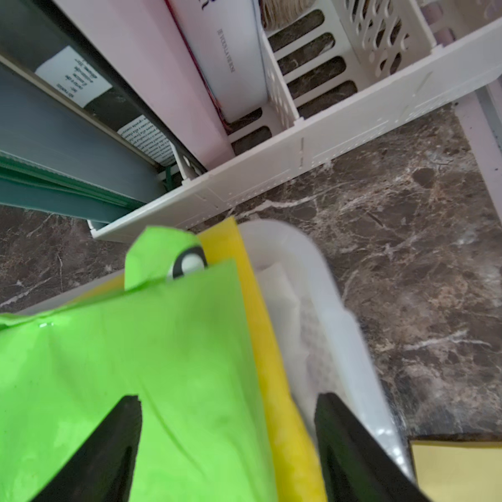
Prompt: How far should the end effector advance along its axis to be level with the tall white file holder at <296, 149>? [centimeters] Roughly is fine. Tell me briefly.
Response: Looks like 15 centimetres.

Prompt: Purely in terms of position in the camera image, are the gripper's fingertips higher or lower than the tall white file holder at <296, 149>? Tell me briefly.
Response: In the camera image, the gripper's fingertips appear lower than the tall white file holder at <296, 149>.

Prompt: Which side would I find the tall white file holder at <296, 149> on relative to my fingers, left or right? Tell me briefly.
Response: Right, no doubt.

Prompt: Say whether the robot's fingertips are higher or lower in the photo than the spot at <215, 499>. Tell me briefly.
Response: The robot's fingertips are higher in the photo.

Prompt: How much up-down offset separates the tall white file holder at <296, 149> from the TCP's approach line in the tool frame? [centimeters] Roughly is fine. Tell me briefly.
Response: 6 centimetres up in the tool frame.

